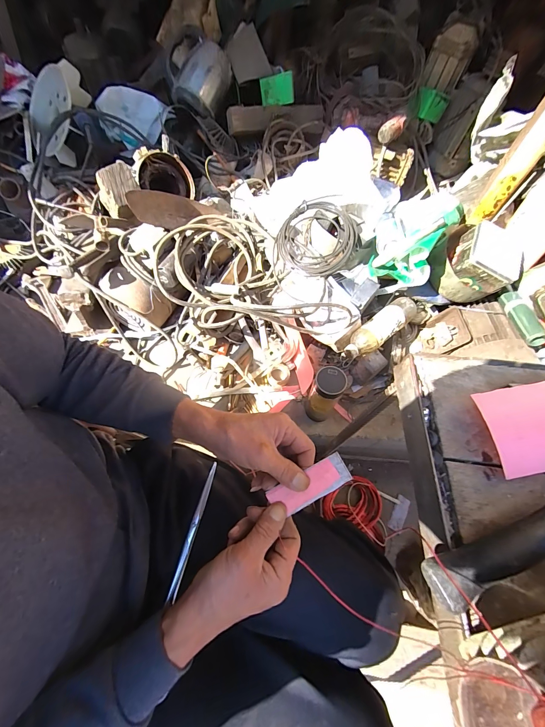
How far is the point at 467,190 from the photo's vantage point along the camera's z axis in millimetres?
1102

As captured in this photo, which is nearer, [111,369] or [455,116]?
[111,369]

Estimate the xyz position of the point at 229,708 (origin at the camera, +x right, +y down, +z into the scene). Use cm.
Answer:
(-4.6, 37.0, 30.9)

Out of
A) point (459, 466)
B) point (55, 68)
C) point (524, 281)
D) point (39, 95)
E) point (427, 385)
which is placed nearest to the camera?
point (459, 466)

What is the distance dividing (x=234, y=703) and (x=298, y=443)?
28.5 centimetres

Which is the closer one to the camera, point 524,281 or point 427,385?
point 427,385

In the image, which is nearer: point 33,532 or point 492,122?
point 33,532

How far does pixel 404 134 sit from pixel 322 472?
1.418m

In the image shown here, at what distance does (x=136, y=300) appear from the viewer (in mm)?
699

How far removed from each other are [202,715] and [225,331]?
0.614 m

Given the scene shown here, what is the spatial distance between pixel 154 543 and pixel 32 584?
16.0cm

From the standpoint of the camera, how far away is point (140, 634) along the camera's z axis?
276 mm

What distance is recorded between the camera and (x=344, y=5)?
1075 millimetres

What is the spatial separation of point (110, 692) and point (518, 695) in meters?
0.312

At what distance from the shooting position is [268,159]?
38.60 inches

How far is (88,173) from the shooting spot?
3.232 ft

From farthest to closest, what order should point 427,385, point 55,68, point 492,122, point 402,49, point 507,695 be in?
point 402,49
point 55,68
point 492,122
point 427,385
point 507,695

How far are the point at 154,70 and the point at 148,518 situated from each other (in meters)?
1.569

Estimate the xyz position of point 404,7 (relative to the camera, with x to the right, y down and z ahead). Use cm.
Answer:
(47.7, -129.0, 104.5)

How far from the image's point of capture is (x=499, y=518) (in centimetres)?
25.9

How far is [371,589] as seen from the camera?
35.8cm

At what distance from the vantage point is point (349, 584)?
0.368 meters

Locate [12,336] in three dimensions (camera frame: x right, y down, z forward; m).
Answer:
(-0.226, -0.023, 0.251)
